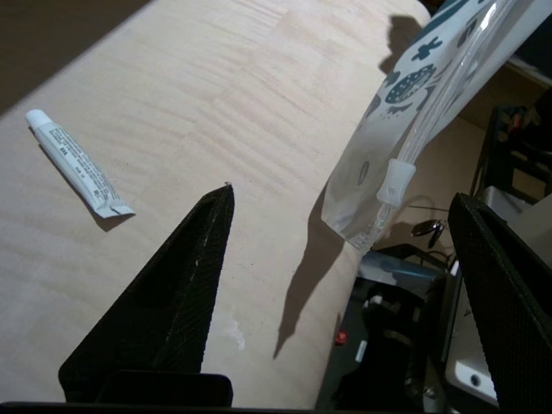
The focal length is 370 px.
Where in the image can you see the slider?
[394, 180]

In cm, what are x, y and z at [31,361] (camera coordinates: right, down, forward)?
(-9.7, 6.2, 15.9)

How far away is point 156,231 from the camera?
19.7 cm

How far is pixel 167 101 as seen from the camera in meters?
0.240

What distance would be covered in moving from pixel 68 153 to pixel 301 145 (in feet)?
0.429

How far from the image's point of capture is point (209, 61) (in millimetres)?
266

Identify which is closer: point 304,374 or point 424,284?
point 304,374

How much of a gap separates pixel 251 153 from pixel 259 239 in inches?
2.30

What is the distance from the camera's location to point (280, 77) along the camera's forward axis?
0.903 feet

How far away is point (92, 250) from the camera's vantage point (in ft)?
0.609

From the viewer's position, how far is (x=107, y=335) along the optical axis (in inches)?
2.88

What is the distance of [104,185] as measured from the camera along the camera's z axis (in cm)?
19.2

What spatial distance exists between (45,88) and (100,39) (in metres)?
0.053

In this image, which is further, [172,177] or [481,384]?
[481,384]

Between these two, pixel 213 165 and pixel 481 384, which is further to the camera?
pixel 481 384

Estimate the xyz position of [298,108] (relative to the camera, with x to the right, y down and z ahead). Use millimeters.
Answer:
(17, -69, 264)

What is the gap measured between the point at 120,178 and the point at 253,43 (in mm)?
149

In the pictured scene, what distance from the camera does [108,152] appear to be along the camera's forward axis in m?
0.213
